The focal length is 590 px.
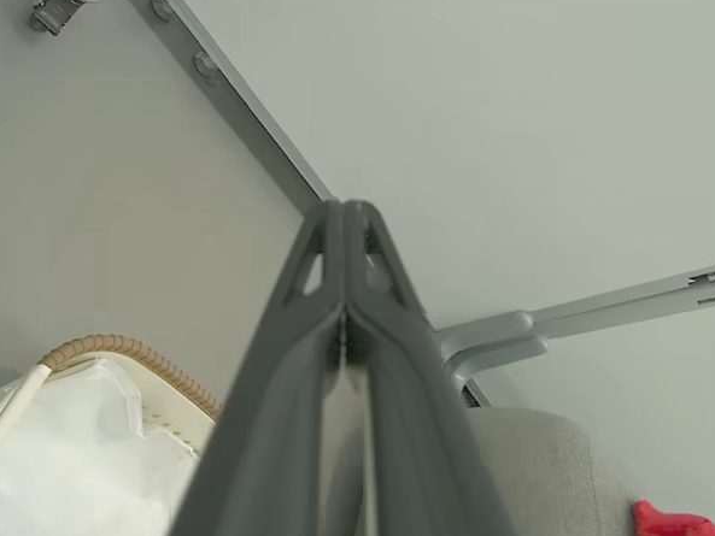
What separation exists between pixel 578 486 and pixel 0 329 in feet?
2.01

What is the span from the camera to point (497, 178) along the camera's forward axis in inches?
31.95

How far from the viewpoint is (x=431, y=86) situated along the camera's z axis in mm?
734

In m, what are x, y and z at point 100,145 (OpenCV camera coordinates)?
(-0.292, -0.142, 0.649)

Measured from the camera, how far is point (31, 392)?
34.8cm

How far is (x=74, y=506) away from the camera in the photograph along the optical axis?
1.531 ft

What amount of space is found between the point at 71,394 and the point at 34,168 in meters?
0.27

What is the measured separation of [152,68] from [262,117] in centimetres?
15.9

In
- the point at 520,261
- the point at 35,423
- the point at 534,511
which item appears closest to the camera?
the point at 35,423

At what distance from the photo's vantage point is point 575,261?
0.89 meters

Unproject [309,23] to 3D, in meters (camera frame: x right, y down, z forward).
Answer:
(-0.058, -0.302, 0.701)

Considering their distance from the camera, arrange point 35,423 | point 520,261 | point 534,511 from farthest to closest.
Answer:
point 520,261
point 534,511
point 35,423

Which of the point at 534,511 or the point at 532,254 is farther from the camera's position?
the point at 532,254

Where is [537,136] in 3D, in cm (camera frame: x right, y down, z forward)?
(23.3, -17.1, 76.0)

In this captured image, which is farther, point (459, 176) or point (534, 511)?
point (459, 176)

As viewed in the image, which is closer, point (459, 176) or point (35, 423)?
point (35, 423)

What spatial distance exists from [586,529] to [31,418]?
1.794 ft

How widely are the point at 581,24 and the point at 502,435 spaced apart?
1.625ft

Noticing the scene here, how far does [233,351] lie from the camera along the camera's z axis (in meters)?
0.74

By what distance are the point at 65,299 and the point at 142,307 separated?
0.296 ft

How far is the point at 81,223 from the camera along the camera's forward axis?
1.970 feet

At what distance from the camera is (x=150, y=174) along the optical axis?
2.296 ft

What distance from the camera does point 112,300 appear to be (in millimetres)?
609
